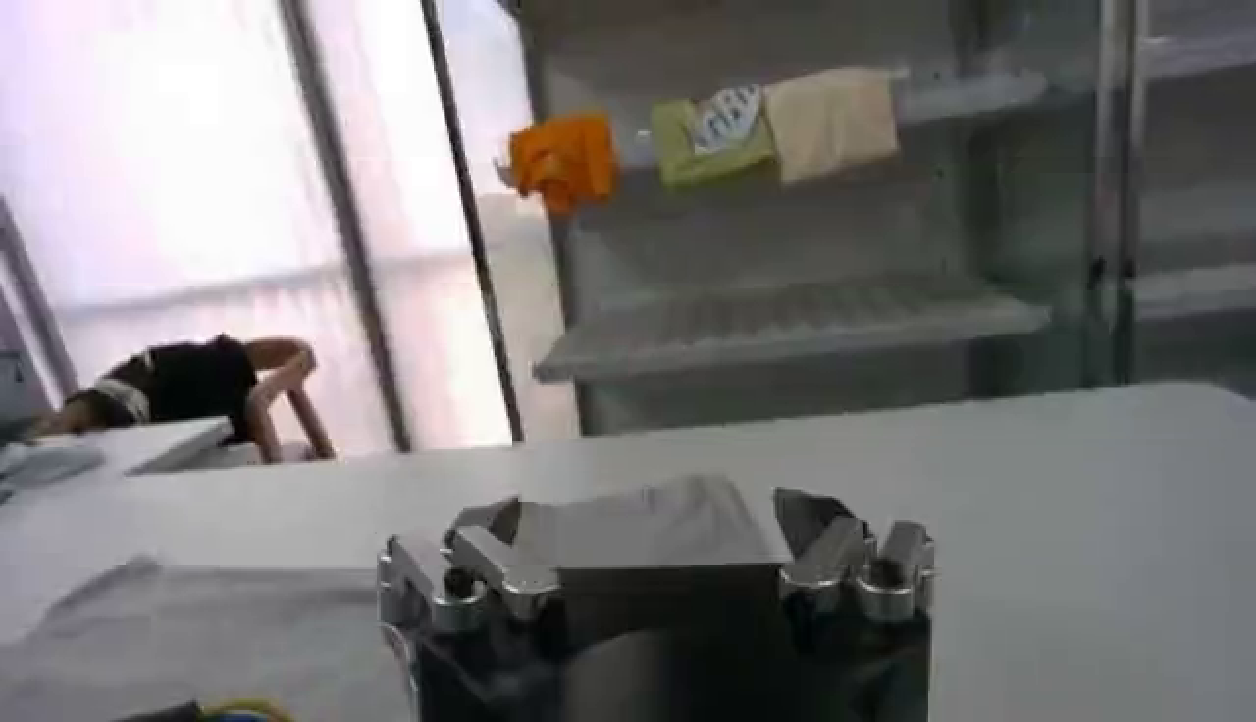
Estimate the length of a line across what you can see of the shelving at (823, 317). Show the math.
True size ~ 87.1 cm
Edges: (555, 346), (1014, 298)
Size in the image = sqrt((1014 - 555)**2 + (346 - 298)**2) = 462 px
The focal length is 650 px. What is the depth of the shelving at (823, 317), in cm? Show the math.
Distance = focal length * true size / size in the image = 650 * 87.1 / 462 = 122.5 cm
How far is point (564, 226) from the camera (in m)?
1.546
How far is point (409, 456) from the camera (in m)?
0.709
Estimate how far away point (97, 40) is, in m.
1.885
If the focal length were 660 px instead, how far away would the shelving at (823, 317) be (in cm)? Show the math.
Distance = focal length * true size / size in the image = 660 * 87.1 / 462 = 124.4 cm
